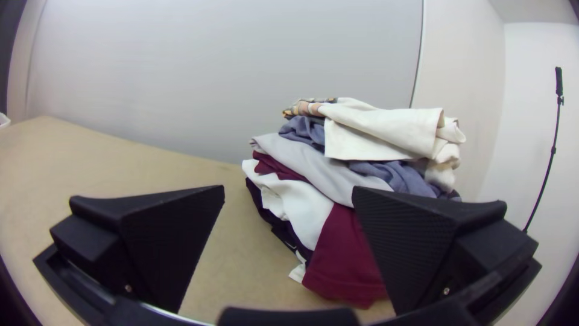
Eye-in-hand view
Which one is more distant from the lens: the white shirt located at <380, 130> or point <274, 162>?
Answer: Point <274, 162> is deeper.
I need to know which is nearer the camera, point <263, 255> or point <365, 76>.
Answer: Closer: point <263, 255>
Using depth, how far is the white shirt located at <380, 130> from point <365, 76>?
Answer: Looks like 49.6 cm.
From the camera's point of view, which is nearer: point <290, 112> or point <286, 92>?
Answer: That's point <290, 112>.
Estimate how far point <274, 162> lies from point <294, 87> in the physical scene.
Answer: About 36.3 cm, straight-line.
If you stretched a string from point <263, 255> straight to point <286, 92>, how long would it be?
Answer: I'd say 45.6 cm.
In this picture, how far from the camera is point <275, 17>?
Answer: I'd estimate 53.6 cm.
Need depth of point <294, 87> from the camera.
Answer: Its depth is about 59.7 cm.
